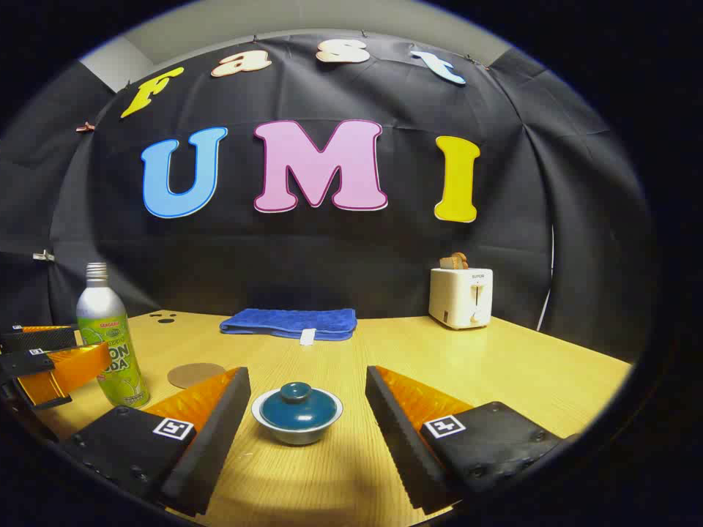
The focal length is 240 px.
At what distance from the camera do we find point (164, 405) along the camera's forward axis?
66 millimetres

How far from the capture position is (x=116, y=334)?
132 mm

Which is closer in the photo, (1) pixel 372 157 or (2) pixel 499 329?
(2) pixel 499 329

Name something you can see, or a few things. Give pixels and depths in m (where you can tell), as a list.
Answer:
- bottle (109, 338)
- round brown coaster (195, 375): 0.266 m
- folded blue towel (291, 322): 0.603 m
- table (496, 367)

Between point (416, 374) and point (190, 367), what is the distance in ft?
1.246

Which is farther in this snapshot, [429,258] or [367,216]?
[429,258]

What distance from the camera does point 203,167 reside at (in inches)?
21.62

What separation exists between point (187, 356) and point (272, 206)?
49.1 cm

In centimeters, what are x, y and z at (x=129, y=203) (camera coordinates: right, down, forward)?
(-74.7, -25.5, 51.3)

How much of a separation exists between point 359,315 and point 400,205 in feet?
1.334

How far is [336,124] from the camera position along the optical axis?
1.935 ft

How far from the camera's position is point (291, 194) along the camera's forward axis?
2.031 feet

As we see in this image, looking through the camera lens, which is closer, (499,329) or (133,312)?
(499,329)

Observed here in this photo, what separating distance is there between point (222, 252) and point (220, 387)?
631 millimetres

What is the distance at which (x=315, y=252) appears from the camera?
676 mm

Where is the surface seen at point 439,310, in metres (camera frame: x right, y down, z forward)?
(0.268, 0.154, 0.655)

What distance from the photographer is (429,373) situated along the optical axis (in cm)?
33.7

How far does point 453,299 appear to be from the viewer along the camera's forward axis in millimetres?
577
